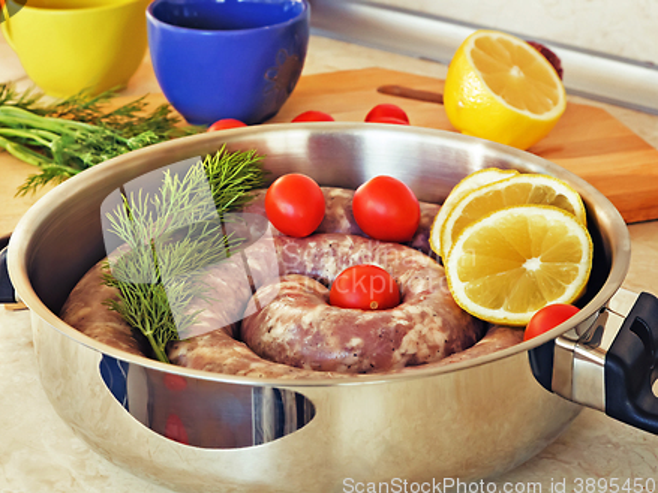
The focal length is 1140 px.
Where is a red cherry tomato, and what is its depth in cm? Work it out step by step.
Location: (364, 289)
Opposite edges: (330, 288), (399, 289)
Size in pixels = √((399 - 330)² + (289 - 288)²) = 69 px
Physical size ≈ 2.9 cm
Depth = focal length · physical size / size in pixels = 1140 · 2.9 / 69 = 47.9 cm
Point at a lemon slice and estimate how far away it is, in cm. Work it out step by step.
Location: (519, 262)
Opposite edges: (448, 285), (589, 240)
Size in pixels = √((589 - 448)² + (285 - 240)²) = 148 px
Physical size ≈ 6.1 cm
Depth = focal length · physical size / size in pixels = 1140 · 6.1 / 148 = 47.0 cm
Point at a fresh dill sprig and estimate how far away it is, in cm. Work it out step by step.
Location: (176, 243)
Opposite edges: (129, 324), (228, 152)
Size in pixels = √((228 - 129)² + (324 - 152)²) = 198 px
Physical size ≈ 8.7 cm
Depth = focal length · physical size / size in pixels = 1140 · 8.7 / 198 = 50.1 cm
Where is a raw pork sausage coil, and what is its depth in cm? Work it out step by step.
Location: (308, 313)
Opposite edges: (60, 313), (519, 331)
Size in pixels = √((519 - 60)² + (331 - 313)²) = 459 px
Physical size ≈ 18.6 cm
Depth = focal length · physical size / size in pixels = 1140 · 18.6 / 459 = 46.2 cm
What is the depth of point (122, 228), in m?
0.51
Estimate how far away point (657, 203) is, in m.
0.61
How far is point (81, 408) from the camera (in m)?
0.41
